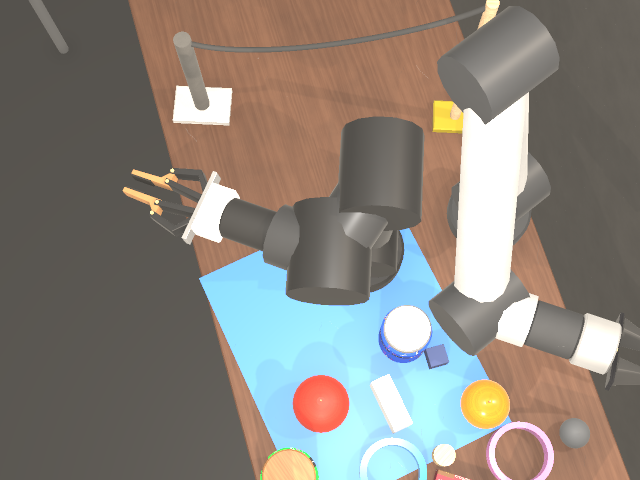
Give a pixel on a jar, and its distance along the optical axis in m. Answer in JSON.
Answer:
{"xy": [405, 333], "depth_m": 1.262}

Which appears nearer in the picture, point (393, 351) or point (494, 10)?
point (494, 10)

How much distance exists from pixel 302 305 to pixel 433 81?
0.429m

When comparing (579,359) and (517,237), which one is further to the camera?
(517,237)

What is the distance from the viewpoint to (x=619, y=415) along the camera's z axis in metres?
1.939

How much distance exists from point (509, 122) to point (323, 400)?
0.467 metres

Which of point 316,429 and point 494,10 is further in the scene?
point 316,429

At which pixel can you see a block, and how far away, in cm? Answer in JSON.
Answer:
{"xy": [391, 403], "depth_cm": 128.5}

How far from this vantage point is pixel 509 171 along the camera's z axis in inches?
43.05

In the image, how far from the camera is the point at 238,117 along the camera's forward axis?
145.7 centimetres

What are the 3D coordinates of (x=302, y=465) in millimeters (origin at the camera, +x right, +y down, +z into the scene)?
(-23, 295, 1181)

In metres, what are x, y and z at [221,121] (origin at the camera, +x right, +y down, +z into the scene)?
(-0.157, -0.189, 1.440)

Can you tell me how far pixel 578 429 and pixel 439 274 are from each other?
0.991ft

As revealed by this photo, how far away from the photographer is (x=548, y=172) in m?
1.949

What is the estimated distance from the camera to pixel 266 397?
133.3 cm

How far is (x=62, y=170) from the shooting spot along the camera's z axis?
7.998 ft

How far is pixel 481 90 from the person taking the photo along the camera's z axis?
1008 millimetres

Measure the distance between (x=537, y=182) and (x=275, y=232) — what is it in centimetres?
42.3

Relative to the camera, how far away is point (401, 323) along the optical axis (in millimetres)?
1266
